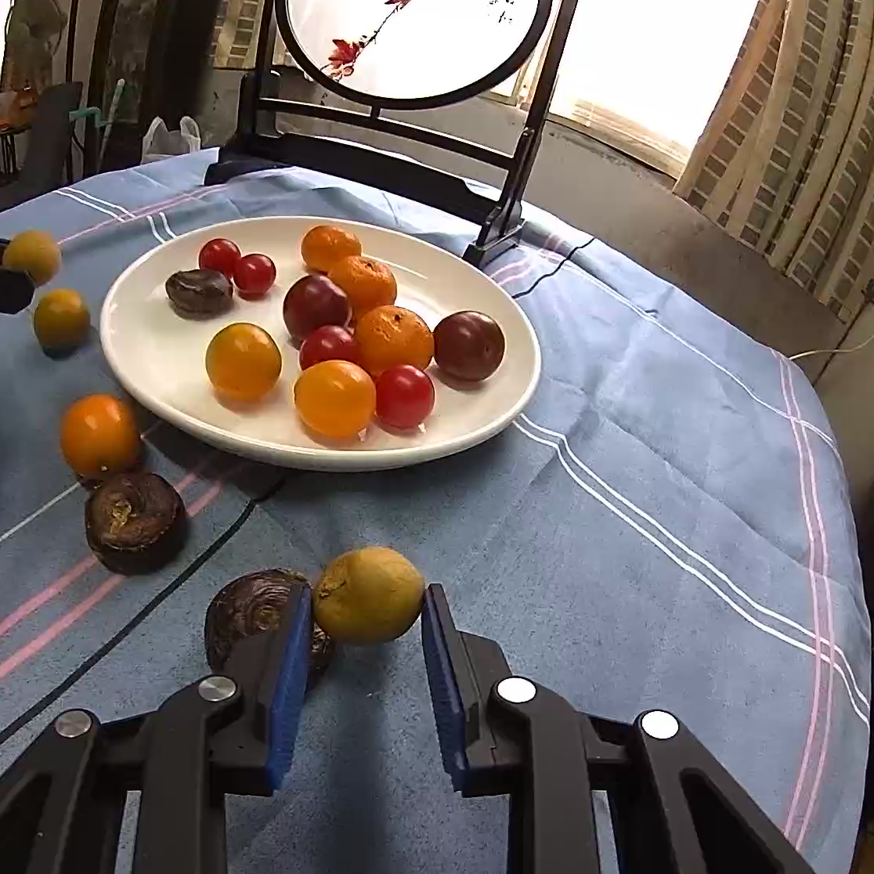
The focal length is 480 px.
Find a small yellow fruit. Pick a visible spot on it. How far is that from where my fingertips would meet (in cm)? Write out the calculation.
Where the fingertips would meet: pixel (372, 610), depth ≈ 12.9 cm
Small yellow fruit: pixel (370, 594), depth ≈ 11.0 cm
Forward = object depth - fingertip depth = 11.0 - 12.9 = -1.9 cm
Right of the fingertips ≈ -0.1 cm
Down from the fingertips ≈ -0.9 cm
Straight-line distance = √(forward² + right² + down²) = √((-1.9)² + (-0.1)² + (-0.9)²) = 2.1 cm
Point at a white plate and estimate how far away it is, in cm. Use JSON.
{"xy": [131, 335], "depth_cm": 23.5}
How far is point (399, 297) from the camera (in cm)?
32.5
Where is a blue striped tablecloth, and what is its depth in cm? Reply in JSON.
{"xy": [640, 492], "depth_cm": 25.3}
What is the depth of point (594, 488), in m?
0.25
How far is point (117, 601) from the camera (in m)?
0.16
